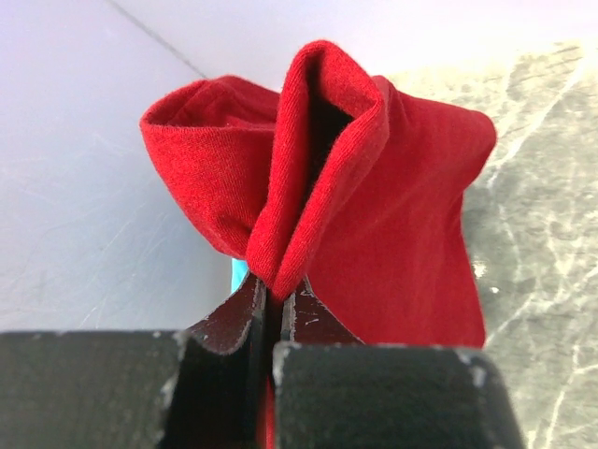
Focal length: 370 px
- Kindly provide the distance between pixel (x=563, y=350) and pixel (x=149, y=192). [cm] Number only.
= 48.4
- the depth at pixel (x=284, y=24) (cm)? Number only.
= 42.2
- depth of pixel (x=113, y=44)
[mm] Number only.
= 412
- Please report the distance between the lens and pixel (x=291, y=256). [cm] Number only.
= 10.2
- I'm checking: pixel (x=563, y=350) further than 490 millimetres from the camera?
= no
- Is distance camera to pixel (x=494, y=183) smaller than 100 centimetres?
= yes
